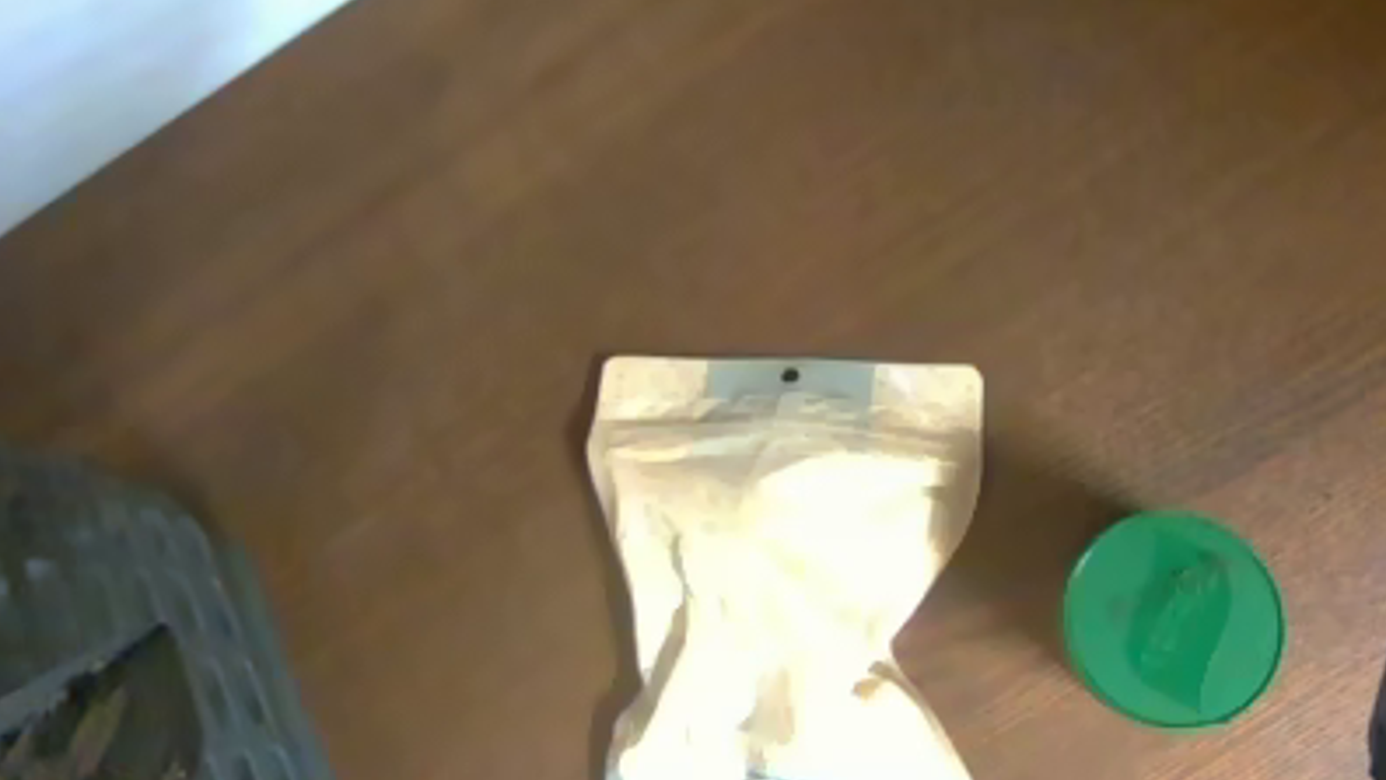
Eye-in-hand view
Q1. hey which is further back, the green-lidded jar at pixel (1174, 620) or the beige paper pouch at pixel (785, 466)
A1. The beige paper pouch

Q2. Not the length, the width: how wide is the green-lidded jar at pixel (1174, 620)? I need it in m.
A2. 0.064 m

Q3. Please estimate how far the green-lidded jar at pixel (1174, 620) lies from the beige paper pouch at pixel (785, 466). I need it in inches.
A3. 5.9 in

